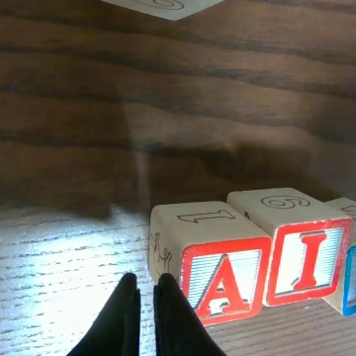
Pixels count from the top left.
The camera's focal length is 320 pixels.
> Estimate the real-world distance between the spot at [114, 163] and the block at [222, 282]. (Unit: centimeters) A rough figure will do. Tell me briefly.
The Euclidean distance from the spot at [114, 163] to the block at [222, 282] measures 5 centimeters.
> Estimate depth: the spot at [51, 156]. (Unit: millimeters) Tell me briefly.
Seen from the camera, the spot at [51, 156] lies at a depth of 96 millimeters.
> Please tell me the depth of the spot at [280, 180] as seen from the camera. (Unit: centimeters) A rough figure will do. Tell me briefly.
The estimated depth of the spot at [280, 180] from the camera is 13 centimeters.
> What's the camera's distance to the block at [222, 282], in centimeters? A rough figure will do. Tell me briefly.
In this image, the depth of the block at [222, 282] is roughly 10 centimeters.
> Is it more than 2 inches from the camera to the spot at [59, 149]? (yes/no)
yes
